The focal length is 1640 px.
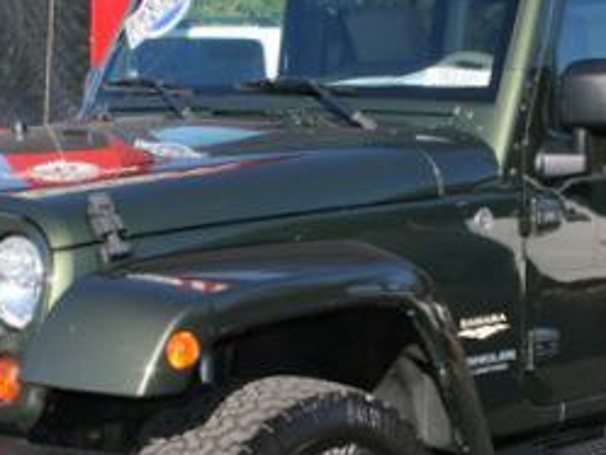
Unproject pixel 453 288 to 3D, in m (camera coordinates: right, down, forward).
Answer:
(0.38, 0.15, 4.18)

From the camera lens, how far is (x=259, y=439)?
3.46 metres

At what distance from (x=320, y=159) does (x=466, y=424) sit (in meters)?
0.75

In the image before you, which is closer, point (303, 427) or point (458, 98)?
point (303, 427)

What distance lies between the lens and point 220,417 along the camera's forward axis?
3511 mm

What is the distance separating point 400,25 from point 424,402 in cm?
117

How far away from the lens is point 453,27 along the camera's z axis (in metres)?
4.62

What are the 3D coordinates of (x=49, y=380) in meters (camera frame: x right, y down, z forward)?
(-0.51, 0.31, 3.31)

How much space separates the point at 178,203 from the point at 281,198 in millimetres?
295

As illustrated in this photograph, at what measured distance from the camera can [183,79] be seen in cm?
506

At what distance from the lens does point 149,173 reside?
12.7 feet

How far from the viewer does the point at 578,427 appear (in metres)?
4.74

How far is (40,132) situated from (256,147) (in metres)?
0.84

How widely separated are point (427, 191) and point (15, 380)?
4.04 feet

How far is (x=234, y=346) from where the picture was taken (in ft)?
12.5

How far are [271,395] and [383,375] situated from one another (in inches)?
25.3

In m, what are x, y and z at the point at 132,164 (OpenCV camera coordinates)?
(-0.41, -0.15, 4.00)

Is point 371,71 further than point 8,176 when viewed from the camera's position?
Yes

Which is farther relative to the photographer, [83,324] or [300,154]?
[300,154]

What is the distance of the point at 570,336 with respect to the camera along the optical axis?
454cm

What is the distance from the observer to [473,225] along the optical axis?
4.25 metres
